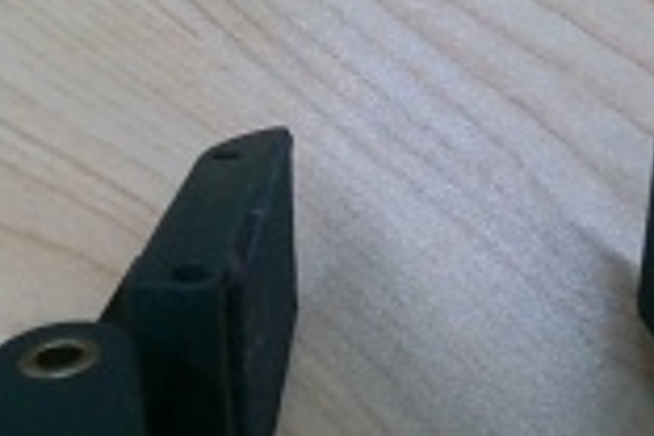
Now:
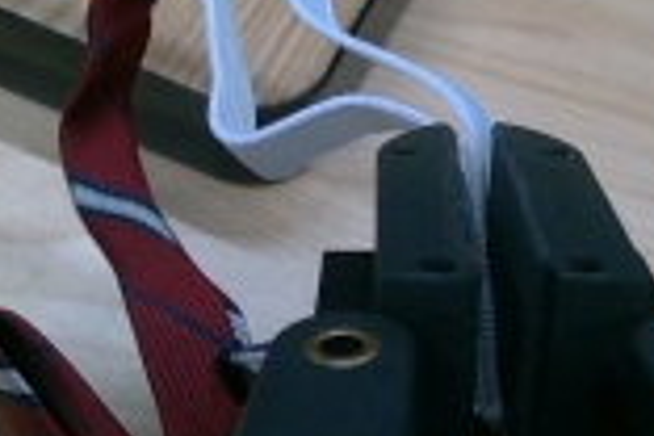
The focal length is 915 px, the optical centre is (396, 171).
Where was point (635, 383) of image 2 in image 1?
on the gripper
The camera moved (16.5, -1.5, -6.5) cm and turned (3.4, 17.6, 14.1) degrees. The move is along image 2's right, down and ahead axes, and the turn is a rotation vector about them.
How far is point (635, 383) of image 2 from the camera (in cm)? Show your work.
Same point in image 1: it moves with the camera, so can't triangulate
Depth: about 7.1 cm
